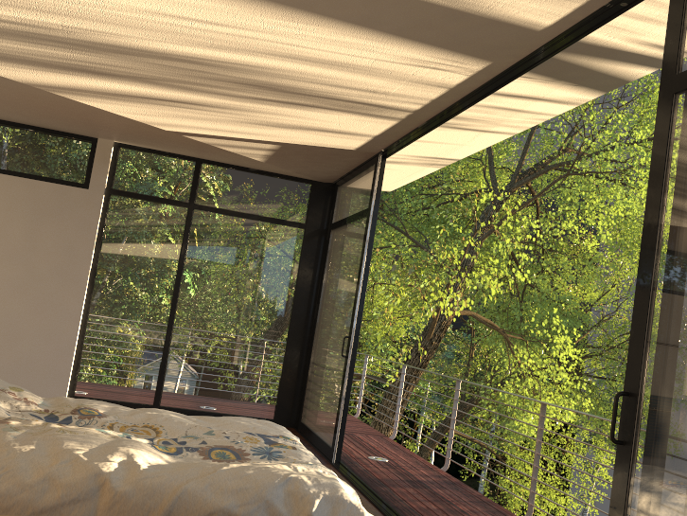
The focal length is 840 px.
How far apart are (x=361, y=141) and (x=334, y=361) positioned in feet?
6.38

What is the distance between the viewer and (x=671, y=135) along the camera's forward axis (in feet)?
8.74

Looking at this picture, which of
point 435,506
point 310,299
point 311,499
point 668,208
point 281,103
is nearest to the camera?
point 311,499

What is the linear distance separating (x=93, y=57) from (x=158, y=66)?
0.32 meters

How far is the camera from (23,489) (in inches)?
88.6

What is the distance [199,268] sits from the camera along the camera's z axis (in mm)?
8272

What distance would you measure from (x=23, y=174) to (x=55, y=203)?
40 cm

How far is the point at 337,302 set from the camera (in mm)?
7387

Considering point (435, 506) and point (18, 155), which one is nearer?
point (435, 506)

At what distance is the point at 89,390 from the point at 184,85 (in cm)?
429

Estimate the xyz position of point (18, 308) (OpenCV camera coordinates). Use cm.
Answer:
(-295, 45, 781)

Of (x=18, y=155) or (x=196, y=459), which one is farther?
(x=18, y=155)

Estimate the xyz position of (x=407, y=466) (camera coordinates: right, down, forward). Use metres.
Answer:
(0.53, 1.72, 6.93)

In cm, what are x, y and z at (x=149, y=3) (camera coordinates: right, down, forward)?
(-76, -100, 334)

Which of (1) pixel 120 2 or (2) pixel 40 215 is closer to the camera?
(1) pixel 120 2

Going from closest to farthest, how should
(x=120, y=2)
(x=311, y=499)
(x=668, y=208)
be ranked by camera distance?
1. (x=311, y=499)
2. (x=668, y=208)
3. (x=120, y=2)

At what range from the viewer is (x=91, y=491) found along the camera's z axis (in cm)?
230

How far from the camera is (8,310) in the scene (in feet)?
25.6

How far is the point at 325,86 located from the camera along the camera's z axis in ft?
15.2

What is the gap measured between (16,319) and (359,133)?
3.86 meters

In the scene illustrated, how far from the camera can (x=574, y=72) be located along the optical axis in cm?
429

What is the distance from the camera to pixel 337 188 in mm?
8277

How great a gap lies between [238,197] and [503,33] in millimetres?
5070
